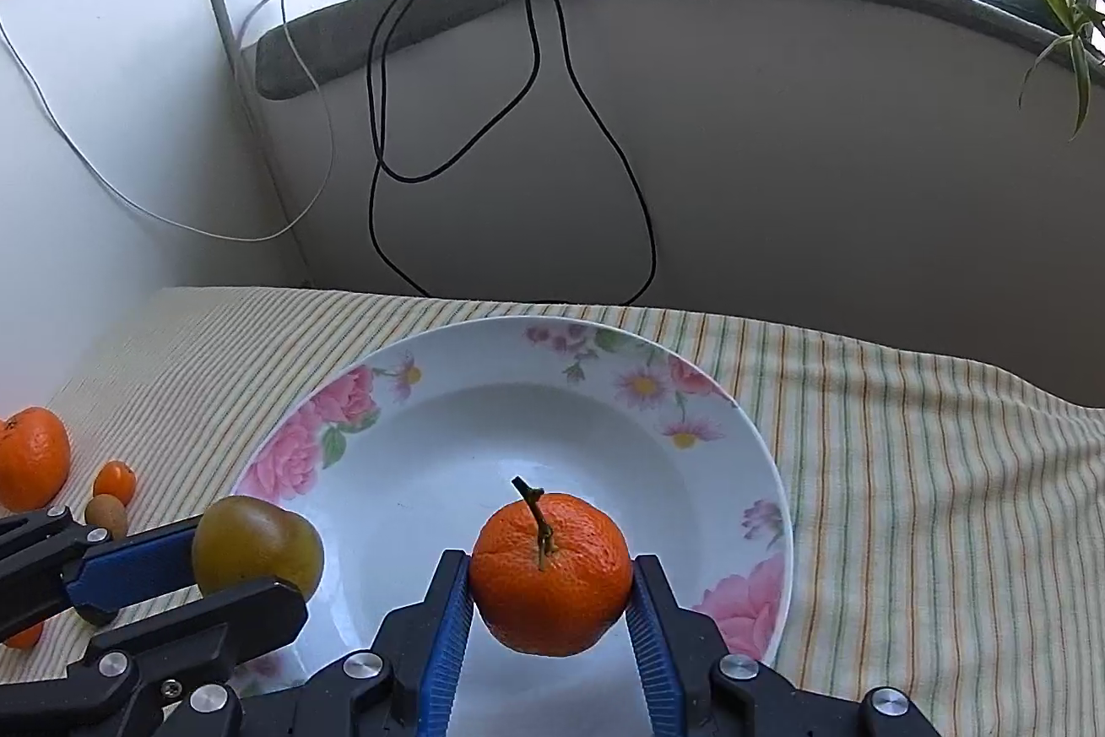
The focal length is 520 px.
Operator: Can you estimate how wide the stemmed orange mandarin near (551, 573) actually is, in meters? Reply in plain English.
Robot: In reality, the stemmed orange mandarin near (551, 573) is 0.036 meters wide.
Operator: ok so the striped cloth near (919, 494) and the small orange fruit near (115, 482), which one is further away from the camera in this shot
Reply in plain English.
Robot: Seen from the camera, of the striped cloth near (919, 494) and the small orange fruit near (115, 482) the further one is the small orange fruit.
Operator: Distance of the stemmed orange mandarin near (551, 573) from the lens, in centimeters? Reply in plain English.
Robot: Relative to the camera, the stemmed orange mandarin near (551, 573) sits at a depth of 10.3 centimeters.
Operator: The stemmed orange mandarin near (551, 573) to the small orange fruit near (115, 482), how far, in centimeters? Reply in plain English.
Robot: distance from the stemmed orange mandarin near (551, 573) to the small orange fruit near (115, 482) is roughly 25.1 centimeters
